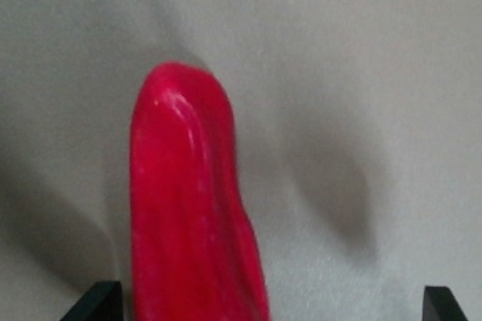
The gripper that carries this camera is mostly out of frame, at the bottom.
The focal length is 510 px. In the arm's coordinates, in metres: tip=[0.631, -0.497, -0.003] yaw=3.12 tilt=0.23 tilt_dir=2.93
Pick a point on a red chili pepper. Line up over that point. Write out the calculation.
Red chili pepper: pixel (198, 275)
Going straight down, the gripper lands at: (273, 315)
Error right in the picture ~ -0.024 m
Error up in the picture ~ 0.027 m
Picture right, in the arm's axes = (cos(yaw), sin(yaw)) = (cos(3.12), sin(3.12)) = (-1.000, 0.022)
Picture up, in the arm's axes = (-sin(yaw), cos(yaw)) = (-0.022, -1.000)
Move = error right * picture right + error up * picture up = -0.024 * (-1.000, 0.022) + 0.027 * (-0.022, -1.000) = (0.023, -0.028) m
Target = tip + move = (0.631, -0.497) + (0.023, -0.028) = (0.654, -0.525) m
Distance to move = sqrt(0.023**2 + (-0.028)**2) = 0.036 m
Lined up already (within 0.02 m)? 0.036 >= 0.02, so no
